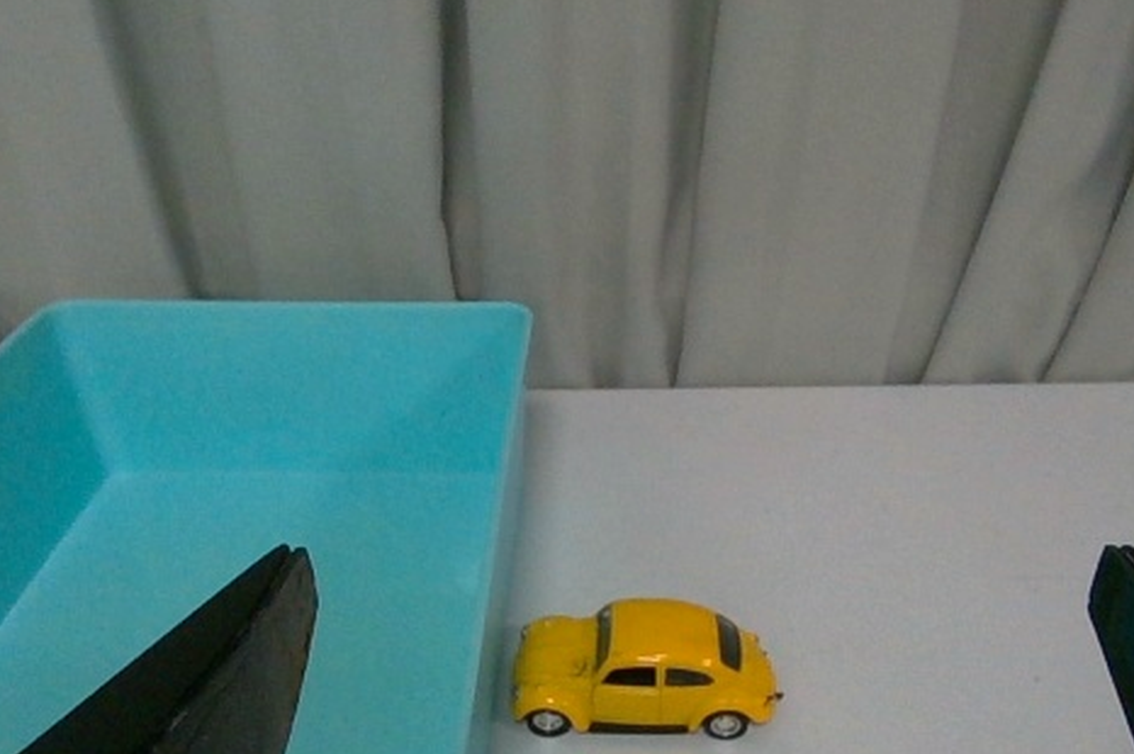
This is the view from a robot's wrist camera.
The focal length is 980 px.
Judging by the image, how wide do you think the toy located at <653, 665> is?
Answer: 0.050 m
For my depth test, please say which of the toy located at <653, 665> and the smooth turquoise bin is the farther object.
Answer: the smooth turquoise bin
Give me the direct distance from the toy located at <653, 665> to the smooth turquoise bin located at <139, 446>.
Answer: 0.307 m
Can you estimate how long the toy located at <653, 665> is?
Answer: 0.102 m
